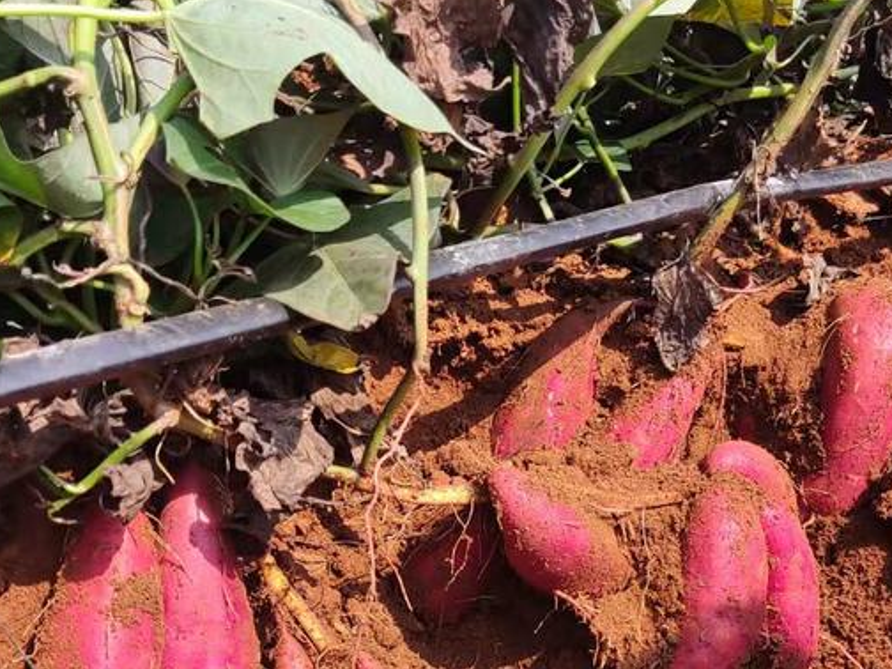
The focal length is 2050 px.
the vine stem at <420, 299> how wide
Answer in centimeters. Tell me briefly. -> Somewhere near 0.5 centimetres.
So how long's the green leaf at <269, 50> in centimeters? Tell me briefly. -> Estimated 11.6 centimetres.
